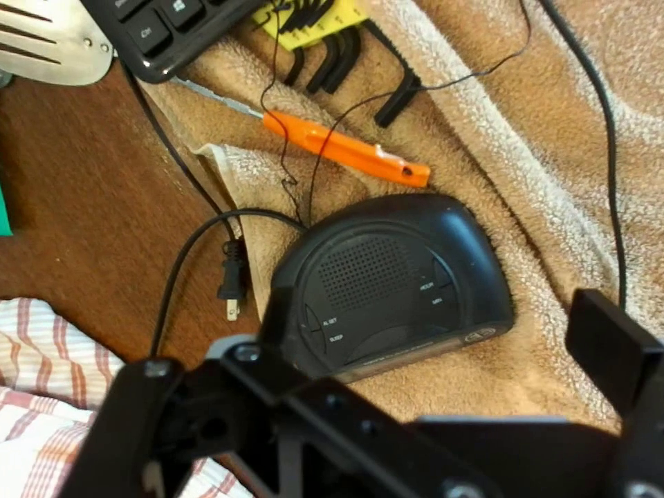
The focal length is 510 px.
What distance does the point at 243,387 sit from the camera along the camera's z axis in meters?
0.106

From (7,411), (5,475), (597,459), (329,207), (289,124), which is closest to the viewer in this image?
(597,459)

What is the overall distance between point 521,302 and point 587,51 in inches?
5.76

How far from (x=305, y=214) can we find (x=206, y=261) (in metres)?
0.085

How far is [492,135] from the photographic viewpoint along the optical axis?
0.277 metres

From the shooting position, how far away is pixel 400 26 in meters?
0.276

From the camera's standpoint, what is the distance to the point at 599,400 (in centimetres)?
30.5

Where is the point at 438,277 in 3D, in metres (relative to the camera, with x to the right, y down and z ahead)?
(0.059, 0.016, 0.282)

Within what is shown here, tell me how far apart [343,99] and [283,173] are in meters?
0.059

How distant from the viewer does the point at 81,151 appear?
36.1 cm

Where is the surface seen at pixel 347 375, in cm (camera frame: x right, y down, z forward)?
(1.0, 8.4, 33.4)

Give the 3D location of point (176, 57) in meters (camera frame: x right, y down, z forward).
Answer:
(-0.088, -0.109, 0.289)

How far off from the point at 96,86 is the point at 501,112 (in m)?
0.267

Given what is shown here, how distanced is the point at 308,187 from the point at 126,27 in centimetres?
13.6

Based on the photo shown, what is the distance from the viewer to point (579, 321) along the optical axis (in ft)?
0.498

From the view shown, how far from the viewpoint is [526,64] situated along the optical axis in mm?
287

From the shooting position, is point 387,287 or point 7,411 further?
point 7,411

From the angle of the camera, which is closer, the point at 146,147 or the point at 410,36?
the point at 410,36

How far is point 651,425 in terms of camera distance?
84mm

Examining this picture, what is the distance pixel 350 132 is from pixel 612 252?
0.561ft

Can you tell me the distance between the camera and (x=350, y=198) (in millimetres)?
320

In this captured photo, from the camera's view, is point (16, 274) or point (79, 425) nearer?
point (79, 425)

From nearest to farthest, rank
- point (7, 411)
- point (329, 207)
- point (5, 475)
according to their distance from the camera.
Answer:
1. point (329, 207)
2. point (5, 475)
3. point (7, 411)
